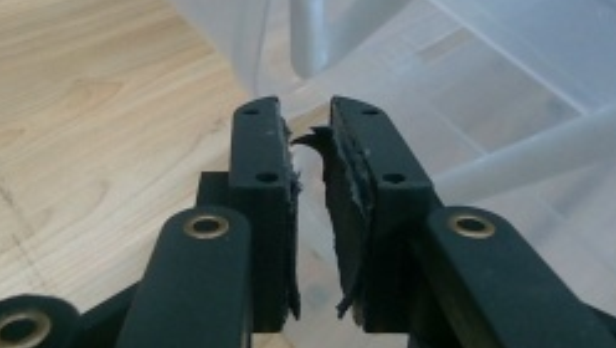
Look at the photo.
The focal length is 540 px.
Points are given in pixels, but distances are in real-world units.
Straight-line distance, pixel <157, 125> to pixel <353, 142>: 24.6 centimetres.
Of pixel <157, 125> and pixel <301, 346>, the more distant from the viewpoint is pixel <157, 125>.
Between pixel <353, 142> and pixel <45, 219>, the one that comes first in depth is pixel <353, 142>.
Relative to the camera, pixel <209, 210> sits at a depth of 7.9 centimetres.
